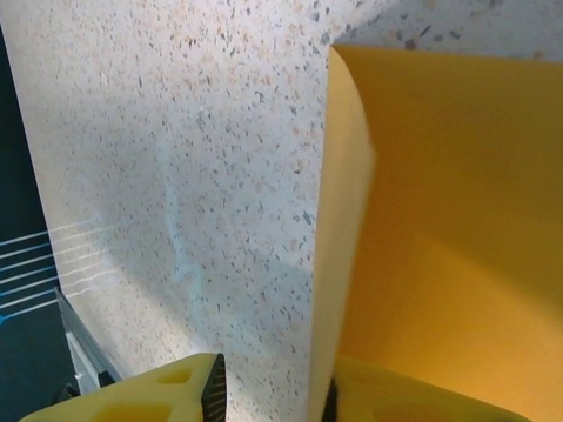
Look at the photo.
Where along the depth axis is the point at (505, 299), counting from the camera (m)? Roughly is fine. about 0.10 metres
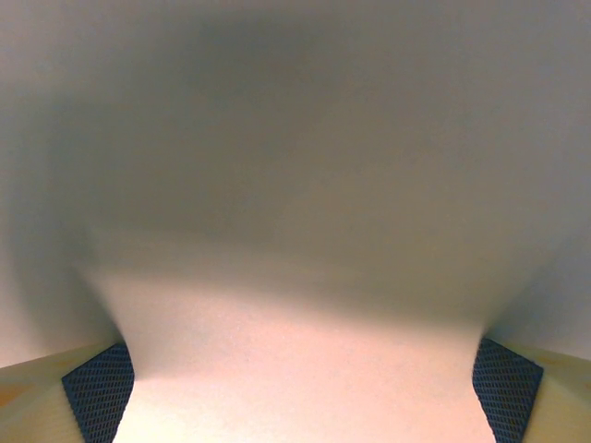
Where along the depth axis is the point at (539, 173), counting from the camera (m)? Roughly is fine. about 0.07 metres
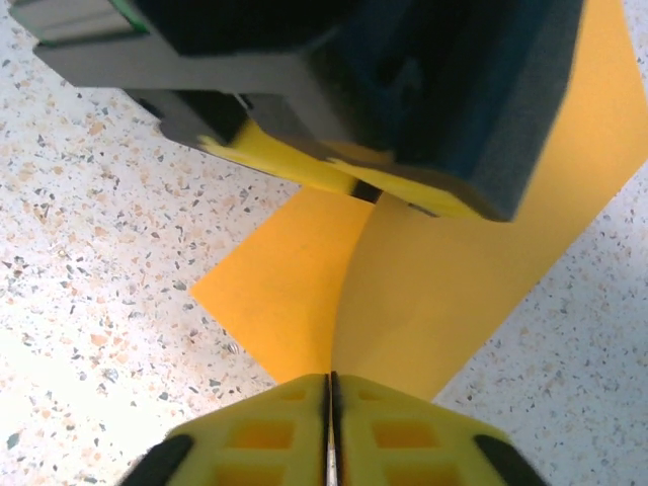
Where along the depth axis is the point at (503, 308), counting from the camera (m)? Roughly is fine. about 0.17 metres
